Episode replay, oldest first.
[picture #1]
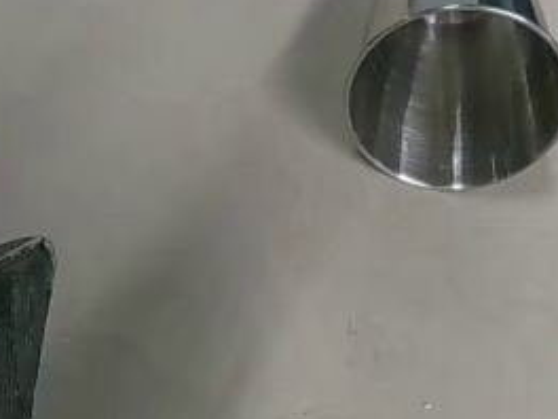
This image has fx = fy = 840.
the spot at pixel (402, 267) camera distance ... 0.21 metres
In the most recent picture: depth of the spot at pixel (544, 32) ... 0.21 metres
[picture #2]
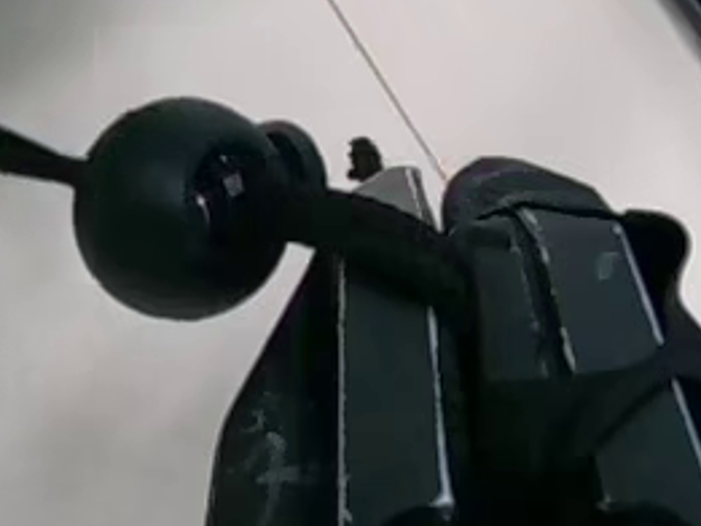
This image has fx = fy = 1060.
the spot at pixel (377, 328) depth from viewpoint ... 0.07 metres
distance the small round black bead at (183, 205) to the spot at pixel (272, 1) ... 0.18 metres
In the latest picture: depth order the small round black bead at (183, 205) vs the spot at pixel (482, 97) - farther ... The spot at pixel (482, 97)
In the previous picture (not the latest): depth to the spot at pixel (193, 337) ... 0.19 metres
